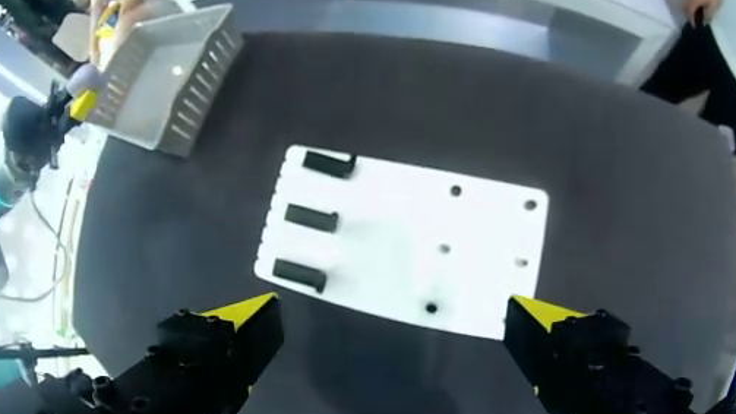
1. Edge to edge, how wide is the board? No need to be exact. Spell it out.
Sixteen centimetres
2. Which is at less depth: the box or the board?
The board
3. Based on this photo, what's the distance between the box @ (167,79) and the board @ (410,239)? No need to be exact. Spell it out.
Fifty-three centimetres
